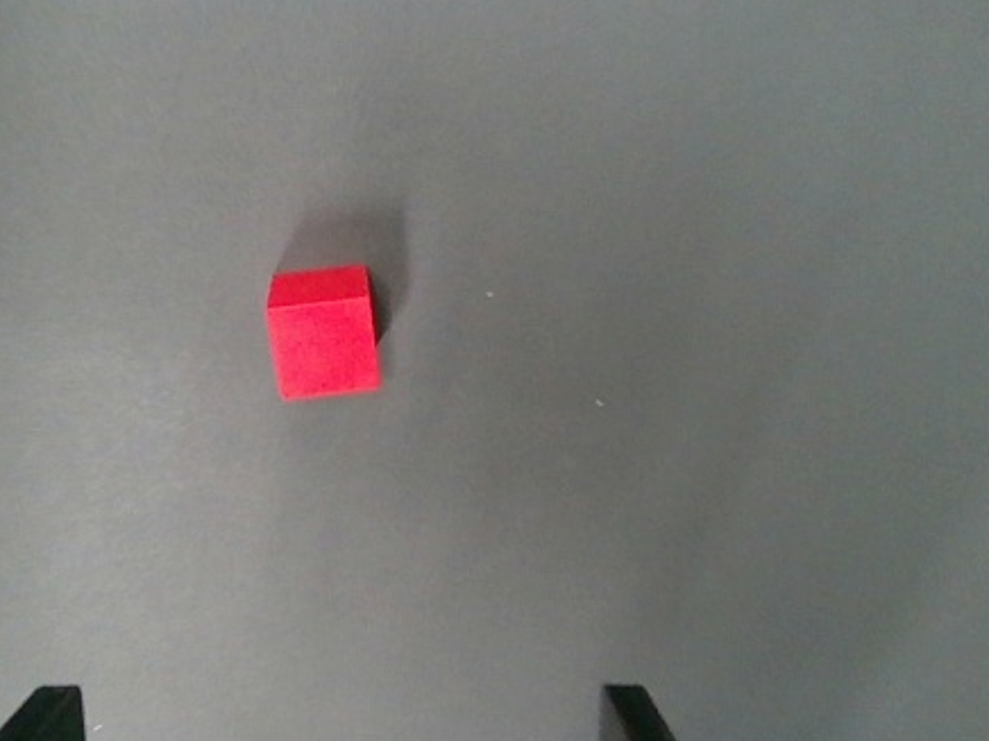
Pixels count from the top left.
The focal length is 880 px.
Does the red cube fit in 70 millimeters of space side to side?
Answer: Yes
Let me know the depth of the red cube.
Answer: 298 millimeters
